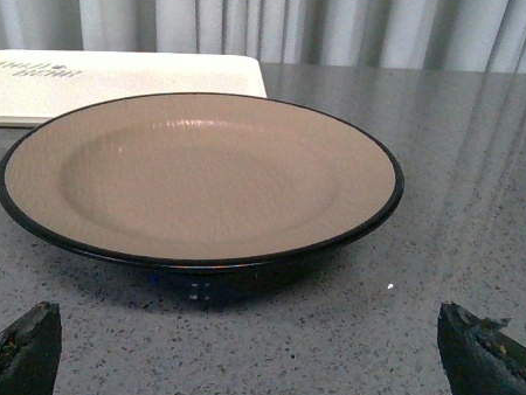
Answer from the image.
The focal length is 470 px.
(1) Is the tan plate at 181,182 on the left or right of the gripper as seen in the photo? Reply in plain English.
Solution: Measured against the claw, the tan plate at 181,182 lies left.
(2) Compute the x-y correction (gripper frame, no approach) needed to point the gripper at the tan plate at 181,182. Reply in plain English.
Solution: The sideways and vertical offset from the gripper's axis to the tan plate at 181,182 is 0.8 in to the left and 2.5 in down.
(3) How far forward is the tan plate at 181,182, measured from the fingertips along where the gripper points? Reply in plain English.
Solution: The approach depth from the fingertips to the tan plate at 181,182 is about 7.6 in.
